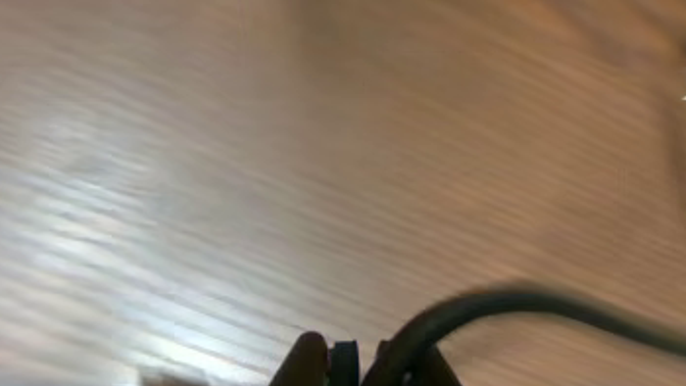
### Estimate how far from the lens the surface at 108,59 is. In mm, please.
208 mm.

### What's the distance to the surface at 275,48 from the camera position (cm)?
21.4 cm.

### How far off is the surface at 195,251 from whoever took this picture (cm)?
23.1 cm.

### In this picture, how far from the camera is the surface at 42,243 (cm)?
22.3 cm.

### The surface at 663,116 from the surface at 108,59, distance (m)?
0.204 m.

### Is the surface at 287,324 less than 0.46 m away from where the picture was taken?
Yes.

